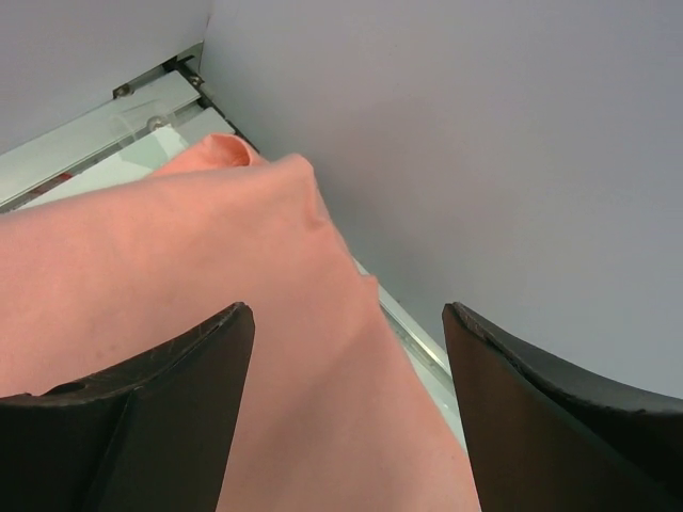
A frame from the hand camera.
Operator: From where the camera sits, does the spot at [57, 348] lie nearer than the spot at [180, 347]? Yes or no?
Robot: no
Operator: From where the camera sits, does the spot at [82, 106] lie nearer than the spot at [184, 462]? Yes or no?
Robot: no
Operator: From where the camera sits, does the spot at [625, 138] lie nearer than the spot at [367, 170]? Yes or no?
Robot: yes
